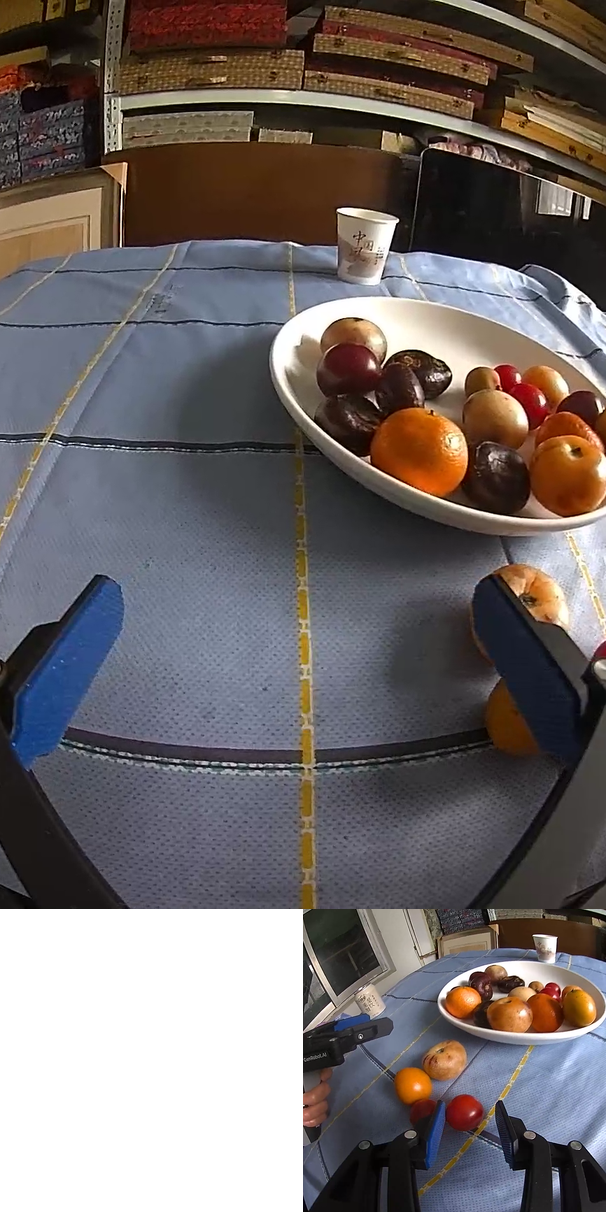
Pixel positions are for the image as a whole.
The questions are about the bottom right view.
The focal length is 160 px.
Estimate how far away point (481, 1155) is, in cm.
11.3
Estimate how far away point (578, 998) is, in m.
0.113
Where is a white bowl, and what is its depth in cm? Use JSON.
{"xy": [599, 1023], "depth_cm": 12.5}
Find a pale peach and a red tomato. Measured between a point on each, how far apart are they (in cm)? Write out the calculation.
Pale peach: at (445, 1059), depth ≈ 14.8 cm
Red tomato: at (464, 1112), depth ≈ 11.4 cm
Offset in the image plane ≈ 4.5 cm
Depth offset = 14.8 - 11.4 = 3.4 cm
Distance = √(offset in the image plane² + depth offset²) = √(4.5² + 3.4²) = 5.6 cm
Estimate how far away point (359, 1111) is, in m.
0.166
